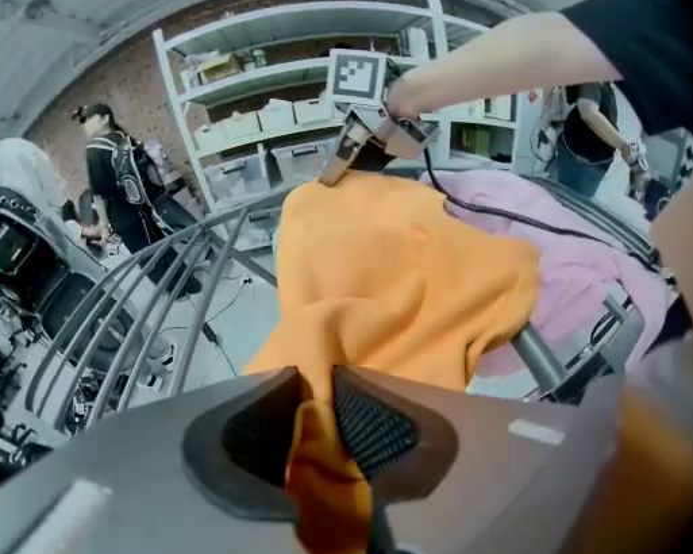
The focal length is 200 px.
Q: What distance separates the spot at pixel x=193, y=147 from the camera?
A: Depth: 1029mm.
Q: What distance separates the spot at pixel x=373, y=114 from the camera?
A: Depth: 212mm.
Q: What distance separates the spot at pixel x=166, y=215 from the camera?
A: Depth: 1014mm.
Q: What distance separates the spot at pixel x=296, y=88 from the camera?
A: Depth: 1375mm.
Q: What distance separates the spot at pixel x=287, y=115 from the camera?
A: Depth: 1107mm.
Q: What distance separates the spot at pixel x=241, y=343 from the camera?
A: Depth: 1086mm.
